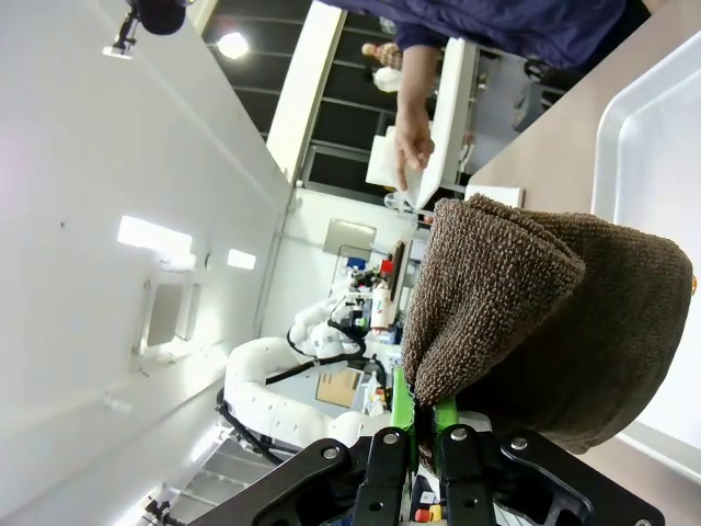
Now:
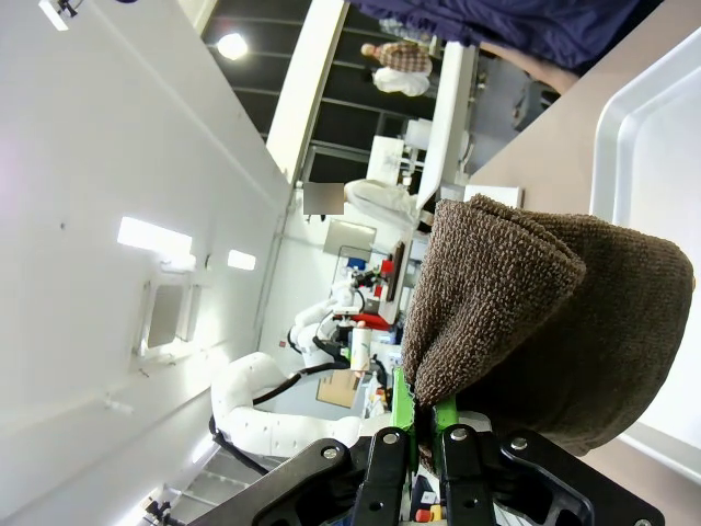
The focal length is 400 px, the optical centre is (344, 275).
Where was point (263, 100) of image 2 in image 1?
[263, 99]
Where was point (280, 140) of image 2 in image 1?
[281, 140]
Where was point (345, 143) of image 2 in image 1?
[345, 142]
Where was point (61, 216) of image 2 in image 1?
[61, 216]
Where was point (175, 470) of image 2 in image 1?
[174, 469]
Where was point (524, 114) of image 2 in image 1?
[524, 114]
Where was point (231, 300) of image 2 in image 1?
[231, 300]
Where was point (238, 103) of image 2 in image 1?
[238, 102]
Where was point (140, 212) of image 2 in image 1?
[140, 211]
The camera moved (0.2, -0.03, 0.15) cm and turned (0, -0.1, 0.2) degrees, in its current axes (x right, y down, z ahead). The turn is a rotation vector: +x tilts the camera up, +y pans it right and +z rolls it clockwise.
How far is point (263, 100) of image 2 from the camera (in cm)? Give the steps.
Match in image 1: (263, 99)
Lens distortion: too large to triangulate
Estimated depth ≈ 574.2 cm
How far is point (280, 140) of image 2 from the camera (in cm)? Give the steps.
Match in image 1: (281, 140)
Lens distortion: small
Corrected for the turn = (281, 140) rotated by (0, 0.1, -0.2) degrees = (281, 140)
Disparity in x = 281 - 280 = 1 px, too small to triangulate
Estimated depth ≈ 579.0 cm
